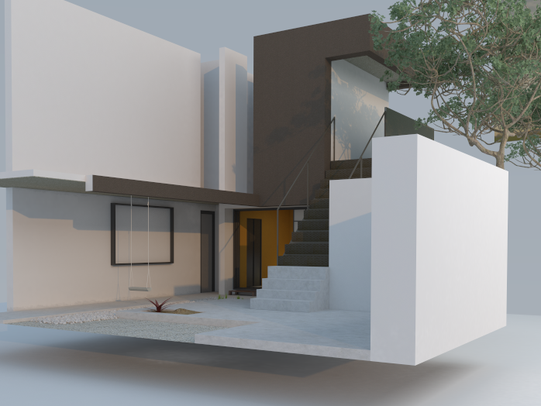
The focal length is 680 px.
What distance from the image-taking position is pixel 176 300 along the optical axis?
1432 cm

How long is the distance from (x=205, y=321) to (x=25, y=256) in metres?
3.90

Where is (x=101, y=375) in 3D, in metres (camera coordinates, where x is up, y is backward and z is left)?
(-2.46, -9.49, 2.41)

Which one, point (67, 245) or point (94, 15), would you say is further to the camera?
point (94, 15)

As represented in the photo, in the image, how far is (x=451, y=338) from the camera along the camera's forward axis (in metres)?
8.09

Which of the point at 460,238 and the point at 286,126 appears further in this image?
the point at 286,126

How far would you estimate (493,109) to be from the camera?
13.2m

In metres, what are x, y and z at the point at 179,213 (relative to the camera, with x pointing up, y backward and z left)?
(-0.24, -15.93, 2.13)

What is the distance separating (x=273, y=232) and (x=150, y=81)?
17.2 feet

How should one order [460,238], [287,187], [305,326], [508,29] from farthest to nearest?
1. [287,187]
2. [508,29]
3. [305,326]
4. [460,238]

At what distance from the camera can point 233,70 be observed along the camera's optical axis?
1663cm

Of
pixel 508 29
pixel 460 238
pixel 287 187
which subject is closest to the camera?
pixel 460 238

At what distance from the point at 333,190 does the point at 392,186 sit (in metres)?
4.79

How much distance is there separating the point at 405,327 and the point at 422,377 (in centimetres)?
293

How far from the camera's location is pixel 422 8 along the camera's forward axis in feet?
39.1

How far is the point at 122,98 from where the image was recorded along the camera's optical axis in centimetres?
1443

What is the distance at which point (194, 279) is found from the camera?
53.7ft

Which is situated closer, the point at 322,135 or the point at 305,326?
the point at 305,326

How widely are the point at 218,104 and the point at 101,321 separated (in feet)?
26.6

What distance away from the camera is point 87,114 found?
13518 millimetres

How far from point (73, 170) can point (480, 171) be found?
25.0 feet

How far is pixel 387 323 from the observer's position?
716cm

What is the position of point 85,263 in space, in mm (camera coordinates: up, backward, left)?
(-1177, -13286, 3648)
